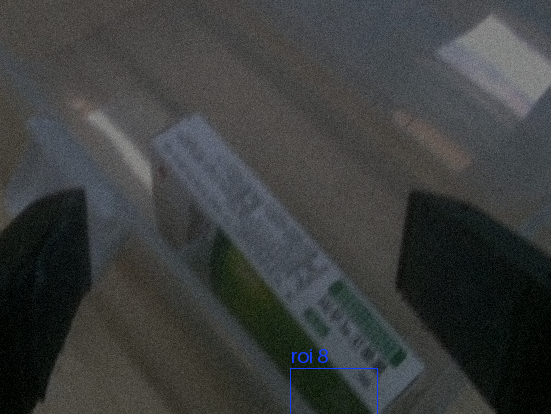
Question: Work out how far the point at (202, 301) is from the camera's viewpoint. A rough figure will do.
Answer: 18 cm

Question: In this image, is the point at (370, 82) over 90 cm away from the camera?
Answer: no

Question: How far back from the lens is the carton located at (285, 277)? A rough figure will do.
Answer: 19 cm

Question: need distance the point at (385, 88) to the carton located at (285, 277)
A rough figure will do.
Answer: 23 cm

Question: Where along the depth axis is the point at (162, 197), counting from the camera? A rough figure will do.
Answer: 23 cm

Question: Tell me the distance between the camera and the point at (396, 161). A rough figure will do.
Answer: 35 cm

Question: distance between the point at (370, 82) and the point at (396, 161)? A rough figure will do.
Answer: 7 cm

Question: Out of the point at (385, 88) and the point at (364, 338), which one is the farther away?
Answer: the point at (385, 88)

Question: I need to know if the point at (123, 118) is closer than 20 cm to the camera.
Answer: no

